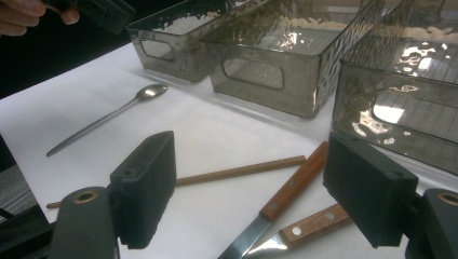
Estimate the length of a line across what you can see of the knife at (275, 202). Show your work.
True size ≈ 1.3 cm
Edges: (271, 198), (283, 210)
Apparent size = √((283 − 271)² + (210 − 198)²) = 17 px
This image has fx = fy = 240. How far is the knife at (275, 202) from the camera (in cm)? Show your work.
Distance from the camera = focal length × true size ÷ apparent size = 240 × 1.3 ÷ 17 = 18.4 cm
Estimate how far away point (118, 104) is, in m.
0.357
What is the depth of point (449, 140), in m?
0.171
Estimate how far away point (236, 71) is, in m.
0.284
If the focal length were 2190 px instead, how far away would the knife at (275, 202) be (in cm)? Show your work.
Distance from the camera = focal length × true size ÷ apparent size = 2190 × 1.3 ÷ 17 = 167.5 cm
